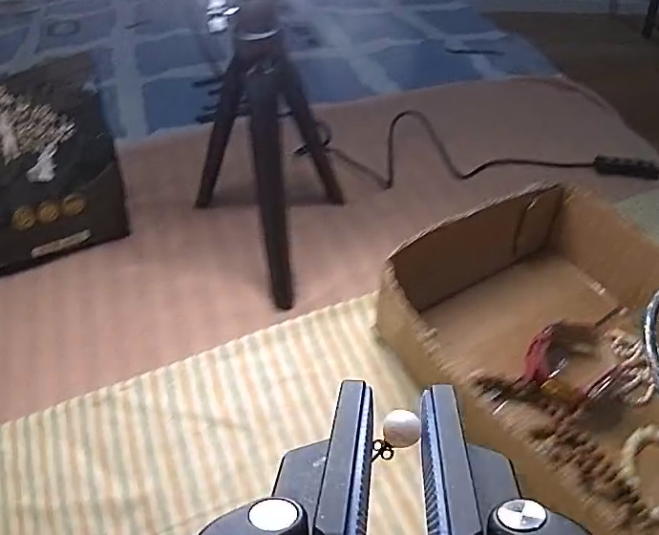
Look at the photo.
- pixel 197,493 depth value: 0.287 m.
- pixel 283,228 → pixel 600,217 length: 0.214 m.
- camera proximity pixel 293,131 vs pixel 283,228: Pixel 283,228.
